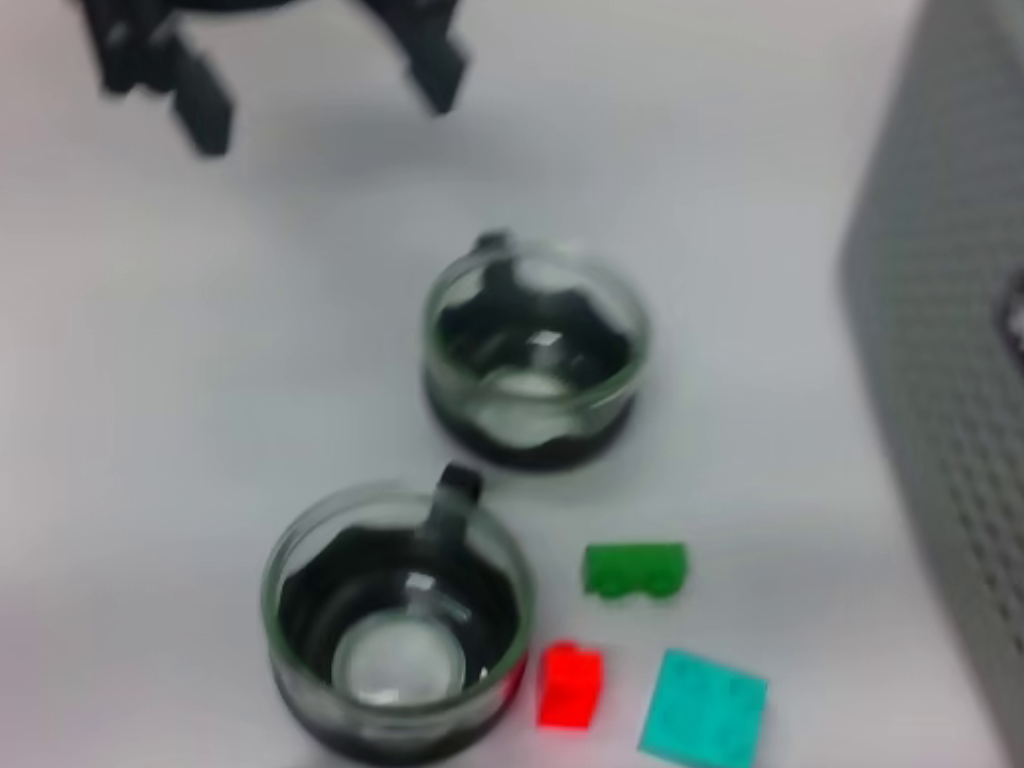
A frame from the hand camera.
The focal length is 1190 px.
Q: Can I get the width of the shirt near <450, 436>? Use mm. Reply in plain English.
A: I can't find the shirt in this picture.
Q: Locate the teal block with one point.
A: <703, 713>
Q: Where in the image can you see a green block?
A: <634, 571>
